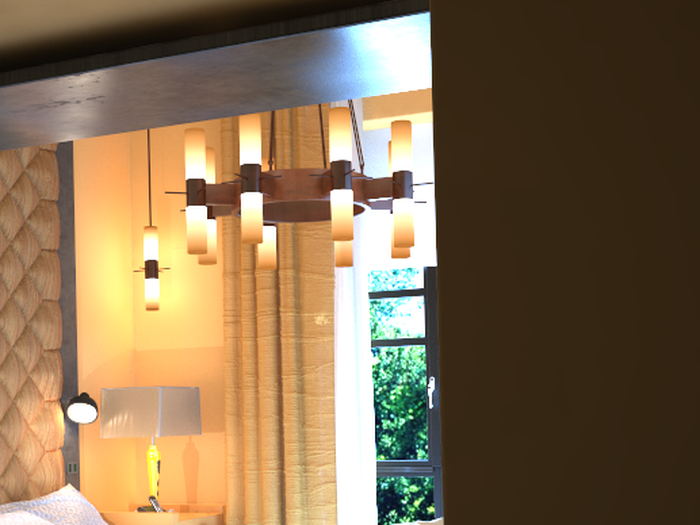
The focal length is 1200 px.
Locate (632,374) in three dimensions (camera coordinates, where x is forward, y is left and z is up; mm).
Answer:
(1874, -436, -174)

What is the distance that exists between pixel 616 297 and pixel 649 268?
64 mm

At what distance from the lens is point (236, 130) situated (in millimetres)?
7528

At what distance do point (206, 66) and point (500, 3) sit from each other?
1.15 meters

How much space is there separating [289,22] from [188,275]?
16.6 feet

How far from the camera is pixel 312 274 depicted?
7219mm

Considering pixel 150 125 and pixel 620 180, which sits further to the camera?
pixel 150 125

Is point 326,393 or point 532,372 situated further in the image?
point 326,393

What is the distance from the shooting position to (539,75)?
78.1 inches

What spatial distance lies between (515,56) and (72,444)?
557 cm

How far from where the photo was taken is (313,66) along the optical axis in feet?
9.97

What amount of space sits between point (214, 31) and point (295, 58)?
0.23 meters

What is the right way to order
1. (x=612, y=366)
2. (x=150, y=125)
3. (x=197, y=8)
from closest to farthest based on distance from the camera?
(x=612, y=366), (x=197, y=8), (x=150, y=125)

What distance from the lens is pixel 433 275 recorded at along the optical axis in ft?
24.1

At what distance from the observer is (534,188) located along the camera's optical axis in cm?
197

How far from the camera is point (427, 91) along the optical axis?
7.23 m

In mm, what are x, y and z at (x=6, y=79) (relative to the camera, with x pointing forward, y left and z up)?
(3097, 883, 469)

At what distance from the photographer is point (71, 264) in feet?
23.6

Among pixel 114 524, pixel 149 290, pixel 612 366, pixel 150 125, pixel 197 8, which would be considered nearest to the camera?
pixel 612 366

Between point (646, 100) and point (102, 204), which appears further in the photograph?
point (102, 204)

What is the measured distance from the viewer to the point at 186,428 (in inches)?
282

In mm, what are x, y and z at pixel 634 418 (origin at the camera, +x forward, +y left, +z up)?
(1866, -438, -242)

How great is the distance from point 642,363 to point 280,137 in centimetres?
564
